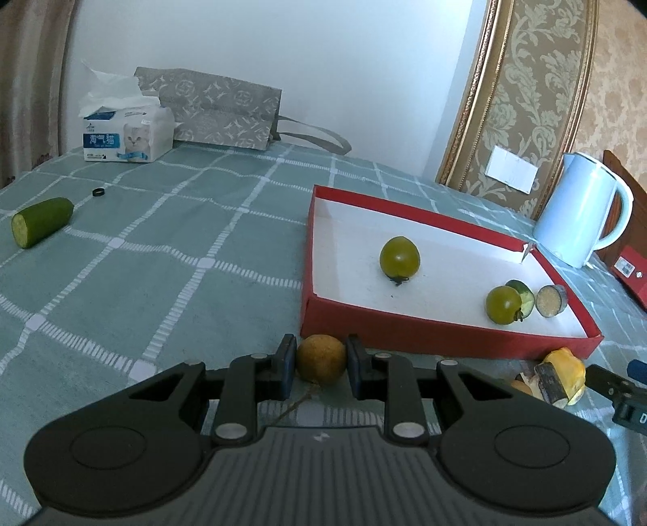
Operator: Need to know the nearer one: the spot at pixel (463, 89) or the spot at pixel (390, 344). Answer in JSON.
Robot: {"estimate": "spot at pixel (390, 344)"}
Operator: Please report the distance between the lens and the spot at pixel (109, 129). Report lengths in centimeters. Answer in JSON.
Robot: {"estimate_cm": 32.1}
Operator: Which one's further back, the spot at pixel (331, 254) or the spot at pixel (388, 190)? Answer in JSON.
Robot: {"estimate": "spot at pixel (388, 190)"}
Operator: Which is at a greater distance from the camera, the spot at pixel (426, 118) or the spot at pixel (94, 313)? Answer in JSON.
Robot: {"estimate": "spot at pixel (426, 118)"}
Operator: How much distance lies between the spot at pixel (390, 344) and the spot at pixel (109, 129), point to point? Report lengths in centimeters. Answer in JSON.
Robot: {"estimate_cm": 44.8}
